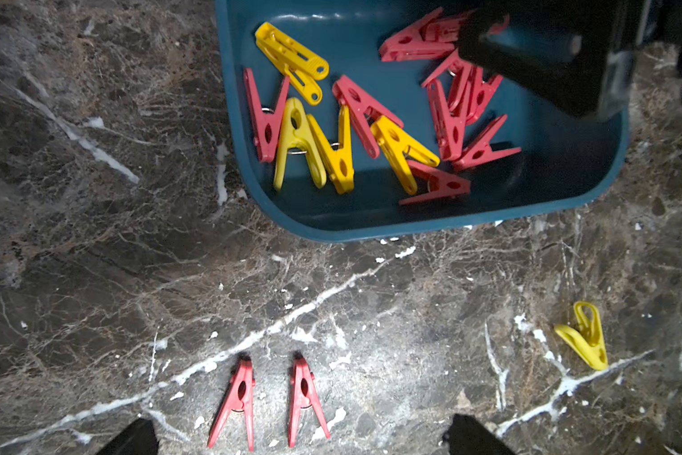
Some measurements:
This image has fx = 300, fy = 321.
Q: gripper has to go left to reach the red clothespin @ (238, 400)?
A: yes
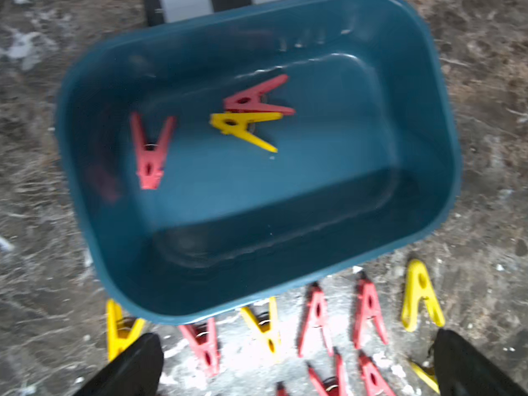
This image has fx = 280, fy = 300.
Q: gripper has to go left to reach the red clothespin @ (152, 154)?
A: yes
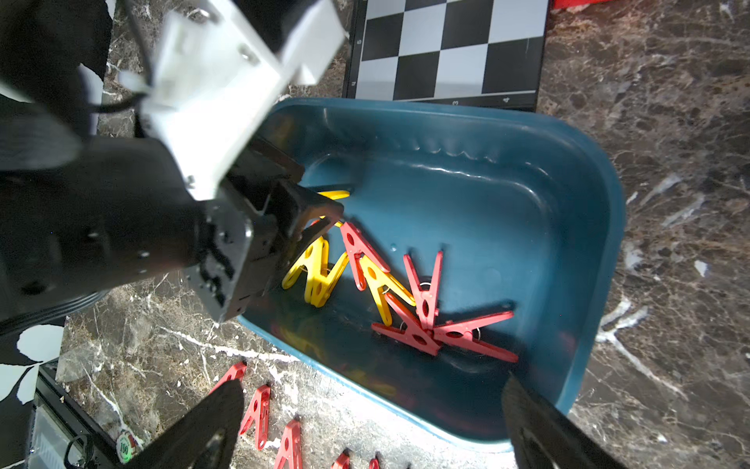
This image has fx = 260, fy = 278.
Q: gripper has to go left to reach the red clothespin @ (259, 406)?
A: yes
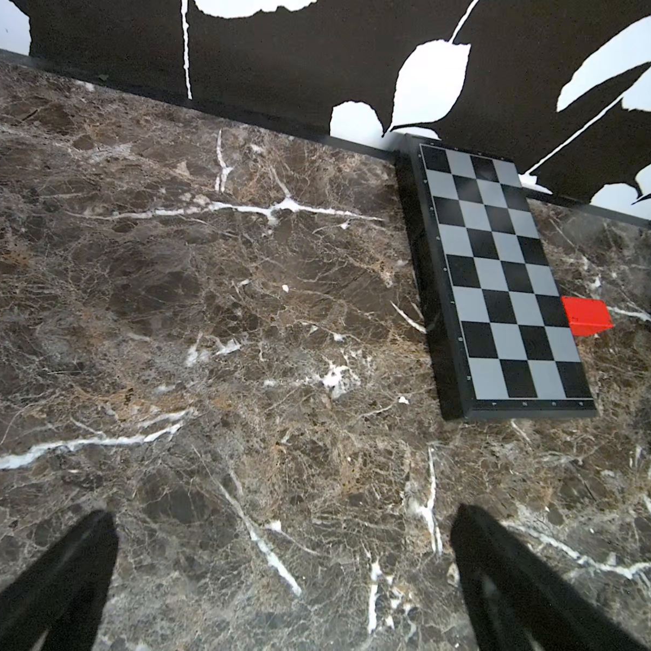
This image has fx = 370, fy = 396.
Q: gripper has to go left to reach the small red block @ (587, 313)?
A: no
